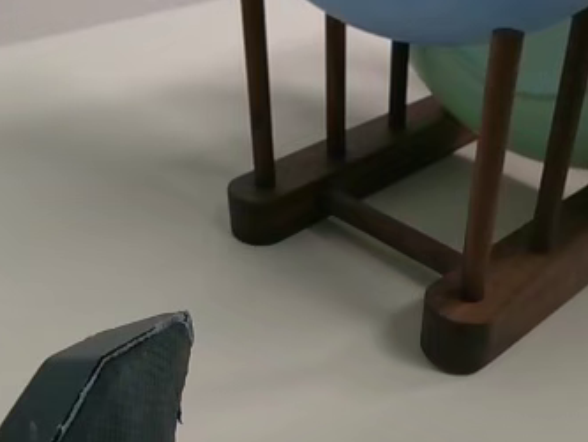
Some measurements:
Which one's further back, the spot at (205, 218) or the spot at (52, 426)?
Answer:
spot at (205, 218)
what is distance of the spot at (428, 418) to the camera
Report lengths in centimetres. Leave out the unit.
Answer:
18.8
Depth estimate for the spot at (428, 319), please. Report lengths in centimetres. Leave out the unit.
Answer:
20.1
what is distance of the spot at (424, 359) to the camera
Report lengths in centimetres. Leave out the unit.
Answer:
20.8
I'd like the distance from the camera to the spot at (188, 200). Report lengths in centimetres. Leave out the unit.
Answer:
29.0
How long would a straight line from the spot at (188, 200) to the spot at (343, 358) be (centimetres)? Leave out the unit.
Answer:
11.0
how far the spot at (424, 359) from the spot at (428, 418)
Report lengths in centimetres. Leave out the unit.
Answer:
2.4
